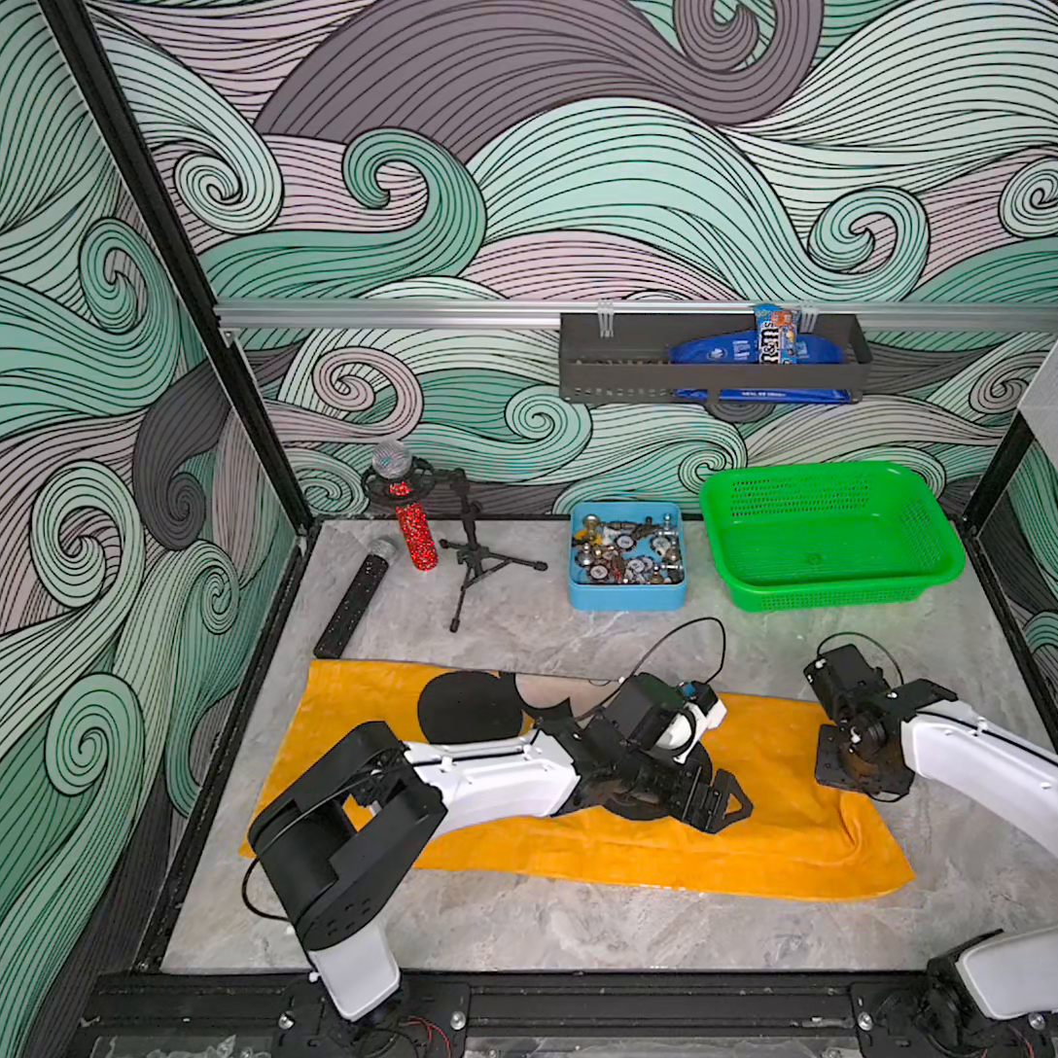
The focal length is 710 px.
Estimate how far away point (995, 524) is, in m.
1.229
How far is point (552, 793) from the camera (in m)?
0.617
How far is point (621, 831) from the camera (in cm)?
87.7
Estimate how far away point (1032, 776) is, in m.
0.516
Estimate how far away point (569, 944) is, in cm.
80.2
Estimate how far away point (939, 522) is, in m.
1.117
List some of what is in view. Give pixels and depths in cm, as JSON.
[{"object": "black mini tripod", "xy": [476, 559], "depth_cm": 109.3}, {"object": "black base frame rail", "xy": [887, 1009], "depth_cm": 73.6}, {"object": "blue tray of small parts", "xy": [630, 556], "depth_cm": 117.4}, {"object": "green plastic basket", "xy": [870, 536], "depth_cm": 120.5}]
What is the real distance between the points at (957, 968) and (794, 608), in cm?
54.3
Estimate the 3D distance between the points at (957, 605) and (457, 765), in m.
0.894
